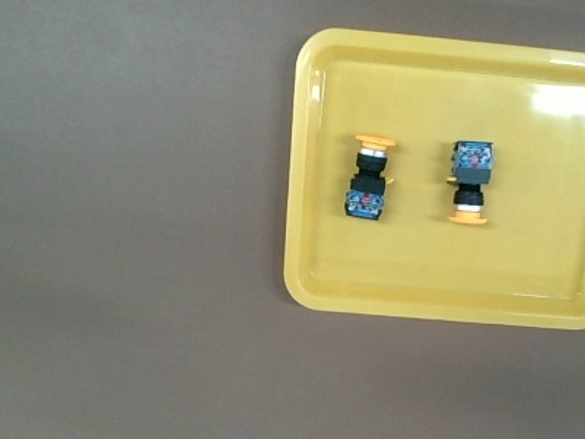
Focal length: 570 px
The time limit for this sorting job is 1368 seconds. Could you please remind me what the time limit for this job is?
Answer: The time limit for this job is 1368 seconds.
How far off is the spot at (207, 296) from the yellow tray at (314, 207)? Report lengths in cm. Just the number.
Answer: 14.5
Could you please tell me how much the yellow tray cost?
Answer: I'm sorry, but I can't tell the tray's price from a photo.
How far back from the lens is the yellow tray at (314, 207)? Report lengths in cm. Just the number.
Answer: 57.0
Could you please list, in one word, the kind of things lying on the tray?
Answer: Buttons
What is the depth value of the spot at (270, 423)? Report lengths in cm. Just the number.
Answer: 60.7
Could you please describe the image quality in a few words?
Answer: Slightly soft, with some glare
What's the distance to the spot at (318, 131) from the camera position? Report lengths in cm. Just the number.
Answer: 55.8
